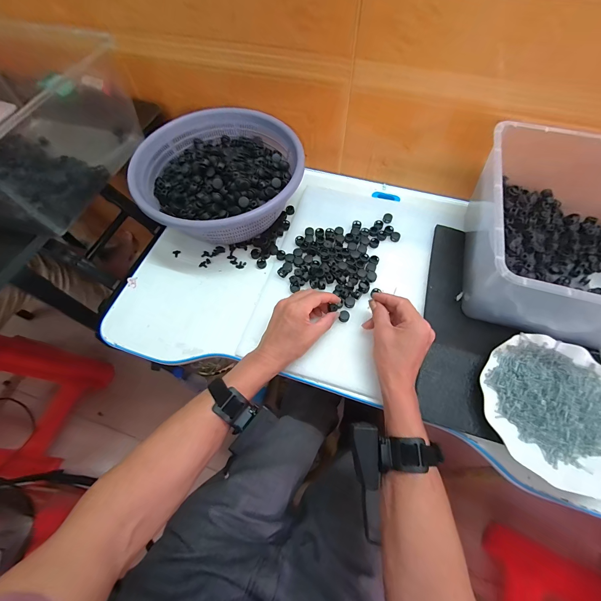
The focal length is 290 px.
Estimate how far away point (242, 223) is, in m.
0.468
